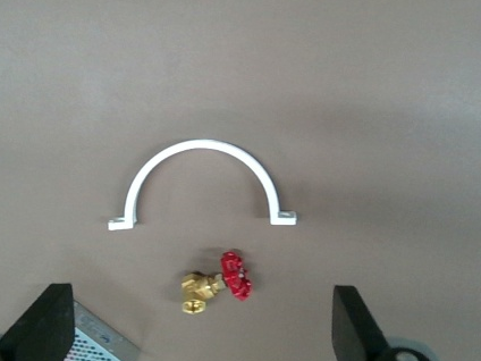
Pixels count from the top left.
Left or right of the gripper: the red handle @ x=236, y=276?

The side of the gripper that the red handle @ x=236, y=276 is on is the right.

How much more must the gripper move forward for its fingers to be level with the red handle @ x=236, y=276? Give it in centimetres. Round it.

For the fingertips to be even with the red handle @ x=236, y=276, the arm must advance 28 centimeters.

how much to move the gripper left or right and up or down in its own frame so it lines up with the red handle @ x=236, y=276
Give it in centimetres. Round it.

The alignment correction needed for the red handle @ x=236, y=276 in the gripper frame is 2 centimeters to the right and 10 centimeters down.

